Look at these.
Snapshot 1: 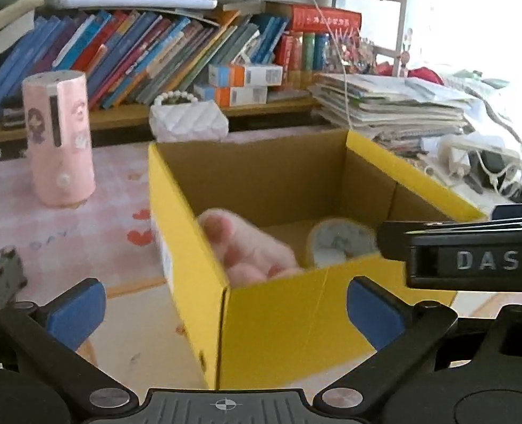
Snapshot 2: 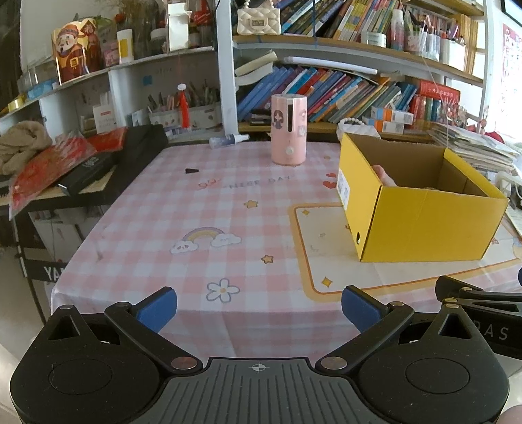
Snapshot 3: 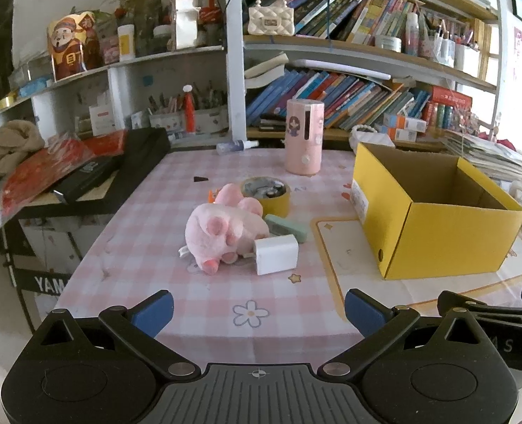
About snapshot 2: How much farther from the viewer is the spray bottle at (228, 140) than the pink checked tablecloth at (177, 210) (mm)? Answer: 271
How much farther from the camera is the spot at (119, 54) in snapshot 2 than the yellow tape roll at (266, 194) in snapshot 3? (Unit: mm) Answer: 223
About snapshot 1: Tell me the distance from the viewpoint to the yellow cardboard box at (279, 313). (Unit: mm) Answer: 232
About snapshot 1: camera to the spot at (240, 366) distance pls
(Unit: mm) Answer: 245
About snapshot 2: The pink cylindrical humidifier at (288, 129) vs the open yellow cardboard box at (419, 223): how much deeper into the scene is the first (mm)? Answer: 267
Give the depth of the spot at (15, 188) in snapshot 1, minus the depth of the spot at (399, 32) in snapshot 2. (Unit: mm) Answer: -99
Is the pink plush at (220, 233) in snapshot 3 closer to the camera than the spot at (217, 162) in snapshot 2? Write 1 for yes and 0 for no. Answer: 1
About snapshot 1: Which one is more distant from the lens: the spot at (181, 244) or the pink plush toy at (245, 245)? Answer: pink plush toy at (245, 245)
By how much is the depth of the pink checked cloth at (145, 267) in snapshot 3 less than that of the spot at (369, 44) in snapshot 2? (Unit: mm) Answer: 265
